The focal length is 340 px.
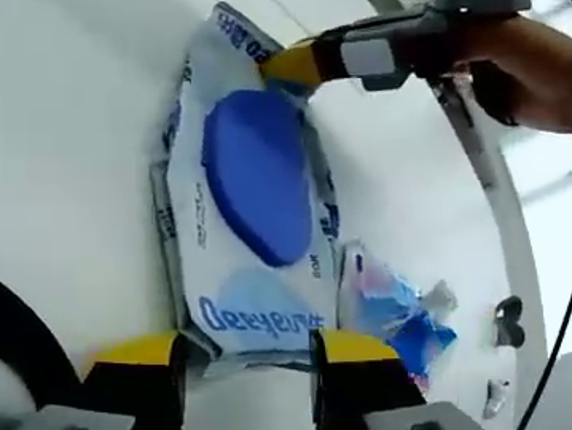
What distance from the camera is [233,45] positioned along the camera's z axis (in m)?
0.195

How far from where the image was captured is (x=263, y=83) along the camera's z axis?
0.214 meters

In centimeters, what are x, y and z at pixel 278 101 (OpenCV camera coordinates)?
(-0.4, -7.5, 21.4)

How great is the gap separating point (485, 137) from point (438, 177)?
241.9cm

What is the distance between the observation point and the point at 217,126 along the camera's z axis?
16.4cm

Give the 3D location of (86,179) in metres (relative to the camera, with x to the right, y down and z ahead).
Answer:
(-0.075, -0.013, 0.112)

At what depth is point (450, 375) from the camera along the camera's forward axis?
0.364 m

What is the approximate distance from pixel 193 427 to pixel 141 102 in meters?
0.146

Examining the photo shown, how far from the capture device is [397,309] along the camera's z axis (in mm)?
195

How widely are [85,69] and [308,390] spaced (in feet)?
0.652

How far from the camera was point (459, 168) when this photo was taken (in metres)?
0.863

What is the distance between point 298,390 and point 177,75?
18.2cm

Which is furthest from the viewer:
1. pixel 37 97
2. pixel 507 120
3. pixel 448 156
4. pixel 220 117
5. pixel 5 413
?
pixel 448 156

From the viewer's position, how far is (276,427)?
146mm

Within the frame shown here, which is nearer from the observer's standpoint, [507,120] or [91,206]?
[91,206]

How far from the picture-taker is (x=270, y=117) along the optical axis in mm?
201

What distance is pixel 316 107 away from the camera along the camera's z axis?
0.901ft

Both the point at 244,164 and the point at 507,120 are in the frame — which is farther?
the point at 507,120

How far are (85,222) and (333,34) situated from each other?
0.186 m

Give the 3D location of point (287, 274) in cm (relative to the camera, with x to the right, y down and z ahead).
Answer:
(0.1, 3.2, 17.7)

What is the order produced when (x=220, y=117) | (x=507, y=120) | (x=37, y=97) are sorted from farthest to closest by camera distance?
1. (x=507, y=120)
2. (x=220, y=117)
3. (x=37, y=97)

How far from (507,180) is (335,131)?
253.5 centimetres

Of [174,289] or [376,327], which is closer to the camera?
[174,289]
